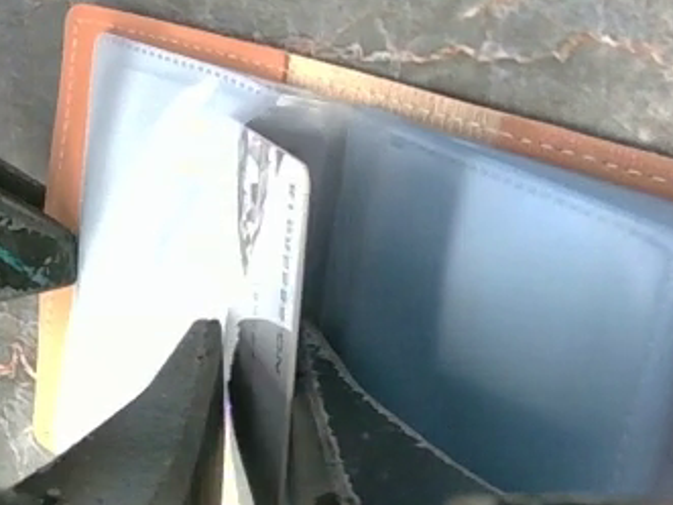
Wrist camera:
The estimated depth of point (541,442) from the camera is 12 centimeters.
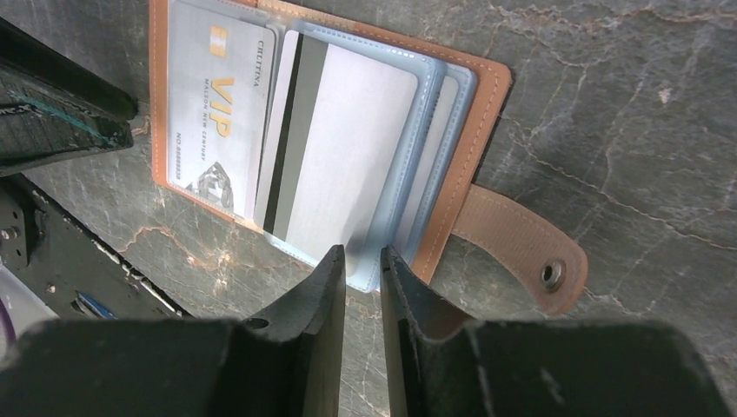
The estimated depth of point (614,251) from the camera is 12 centimeters.
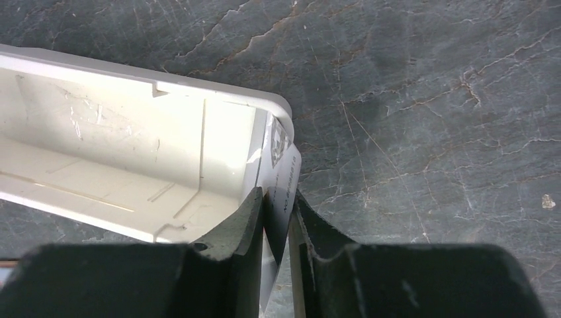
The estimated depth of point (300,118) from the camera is 19 centimeters.
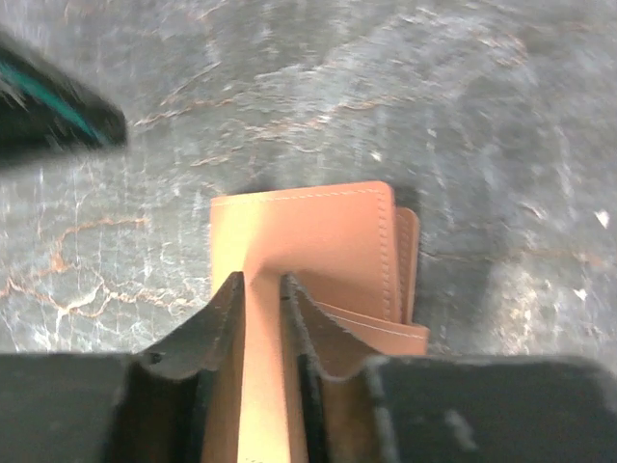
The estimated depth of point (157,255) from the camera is 19 centimeters.
